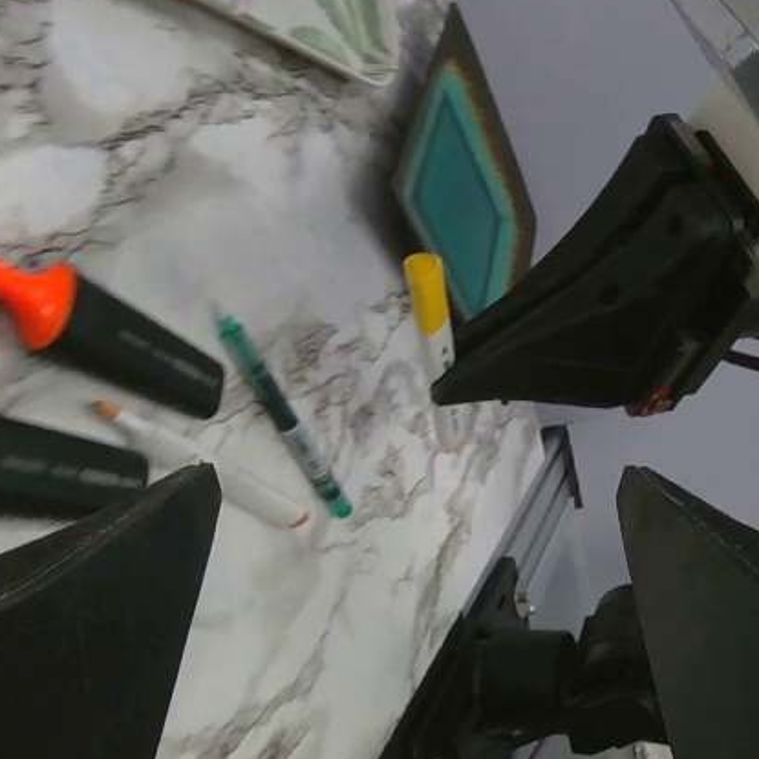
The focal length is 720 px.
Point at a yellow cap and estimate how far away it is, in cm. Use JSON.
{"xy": [425, 267], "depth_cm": 23.3}
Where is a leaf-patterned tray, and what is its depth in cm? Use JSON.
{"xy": [319, 0], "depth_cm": 37.2}
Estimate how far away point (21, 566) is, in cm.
9.2
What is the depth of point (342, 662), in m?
0.340
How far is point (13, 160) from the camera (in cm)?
21.0
